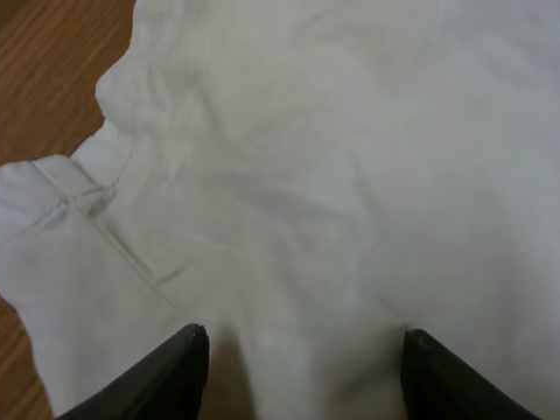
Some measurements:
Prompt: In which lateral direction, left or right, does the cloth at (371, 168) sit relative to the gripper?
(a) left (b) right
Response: b

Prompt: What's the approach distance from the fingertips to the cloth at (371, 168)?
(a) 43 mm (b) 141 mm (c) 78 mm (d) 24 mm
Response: a

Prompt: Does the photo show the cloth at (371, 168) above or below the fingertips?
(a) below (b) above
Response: b

